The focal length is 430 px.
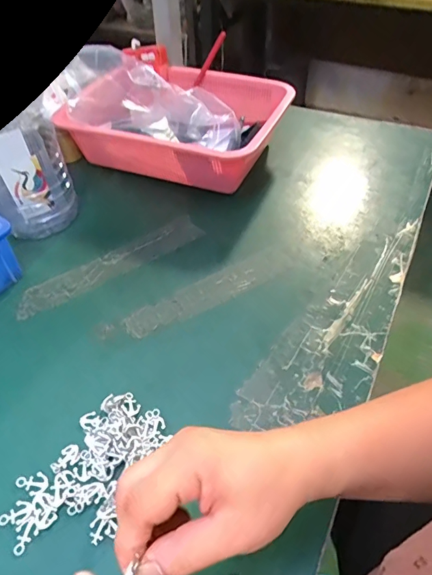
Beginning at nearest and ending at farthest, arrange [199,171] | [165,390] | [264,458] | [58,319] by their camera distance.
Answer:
[264,458]
[165,390]
[58,319]
[199,171]

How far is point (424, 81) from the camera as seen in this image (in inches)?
67.86

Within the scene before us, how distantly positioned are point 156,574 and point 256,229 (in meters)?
0.39

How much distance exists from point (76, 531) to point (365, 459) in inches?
8.34

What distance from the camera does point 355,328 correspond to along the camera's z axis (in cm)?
42.4

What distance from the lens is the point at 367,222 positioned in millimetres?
525

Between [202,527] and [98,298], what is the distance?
0.952 feet

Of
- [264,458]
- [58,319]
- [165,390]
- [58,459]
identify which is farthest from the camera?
[58,319]

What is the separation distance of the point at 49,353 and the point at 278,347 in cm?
22.4

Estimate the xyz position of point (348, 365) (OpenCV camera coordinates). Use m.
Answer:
(0.122, 0.072, 0.395)

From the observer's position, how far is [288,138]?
659mm

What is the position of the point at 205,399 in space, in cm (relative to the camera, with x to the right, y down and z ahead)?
(-0.9, 9.9, 37.9)

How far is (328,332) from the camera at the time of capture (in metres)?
0.42

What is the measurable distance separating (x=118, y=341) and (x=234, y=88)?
43.9cm

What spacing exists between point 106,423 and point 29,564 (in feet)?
0.35

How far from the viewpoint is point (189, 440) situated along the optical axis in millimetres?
234

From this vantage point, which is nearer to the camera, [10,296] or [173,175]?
[10,296]

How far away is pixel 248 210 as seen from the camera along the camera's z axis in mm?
550

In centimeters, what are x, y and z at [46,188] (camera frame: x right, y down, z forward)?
(-20.1, -11.8, 50.5)

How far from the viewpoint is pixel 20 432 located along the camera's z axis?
36.7 centimetres

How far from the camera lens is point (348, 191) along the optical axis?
1.840 ft

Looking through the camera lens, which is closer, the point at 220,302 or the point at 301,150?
the point at 220,302

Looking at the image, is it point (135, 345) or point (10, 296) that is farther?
point (10, 296)
